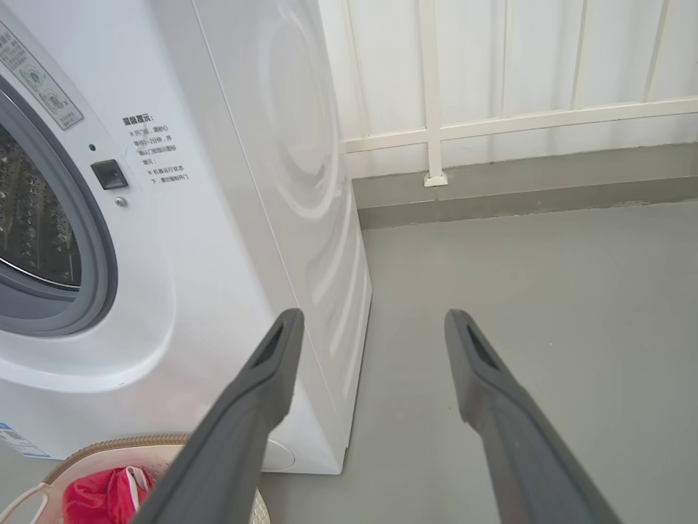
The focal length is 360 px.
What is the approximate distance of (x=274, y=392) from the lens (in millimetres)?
80

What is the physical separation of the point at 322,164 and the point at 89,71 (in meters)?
0.32

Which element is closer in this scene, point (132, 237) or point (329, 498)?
point (132, 237)

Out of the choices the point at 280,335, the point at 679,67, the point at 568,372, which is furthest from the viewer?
the point at 679,67

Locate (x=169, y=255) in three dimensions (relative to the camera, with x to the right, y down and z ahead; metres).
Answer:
(-0.152, -0.006, 0.307)

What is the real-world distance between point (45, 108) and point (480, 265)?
842mm

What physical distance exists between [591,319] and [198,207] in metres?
0.73

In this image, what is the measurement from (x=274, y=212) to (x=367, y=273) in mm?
483

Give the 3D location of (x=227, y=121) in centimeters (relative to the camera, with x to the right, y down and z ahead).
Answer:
(-9.4, -10.9, 28.0)

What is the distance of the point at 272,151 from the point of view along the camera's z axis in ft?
1.16

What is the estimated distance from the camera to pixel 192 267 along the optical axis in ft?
1.02

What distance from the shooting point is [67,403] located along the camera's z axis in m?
0.48

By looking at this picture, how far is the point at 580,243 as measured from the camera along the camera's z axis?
0.88 meters

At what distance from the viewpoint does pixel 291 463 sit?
0.49 meters

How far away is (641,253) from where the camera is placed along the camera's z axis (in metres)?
0.80

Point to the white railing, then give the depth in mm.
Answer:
(552, 116), 998 mm

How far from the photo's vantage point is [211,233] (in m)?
0.29
